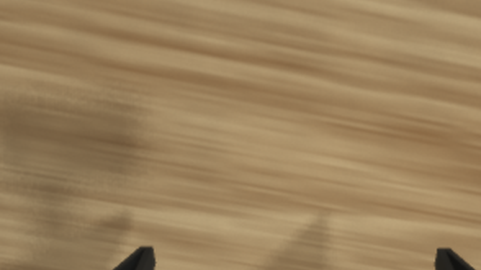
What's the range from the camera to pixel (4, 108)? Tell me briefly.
It's about 19.9 cm away.
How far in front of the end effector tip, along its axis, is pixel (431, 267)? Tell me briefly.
Close to 6.3 cm.
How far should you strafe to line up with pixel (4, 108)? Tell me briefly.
I'd say 10.1 cm left.
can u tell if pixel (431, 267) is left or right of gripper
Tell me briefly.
For pixel (431, 267), it's right.
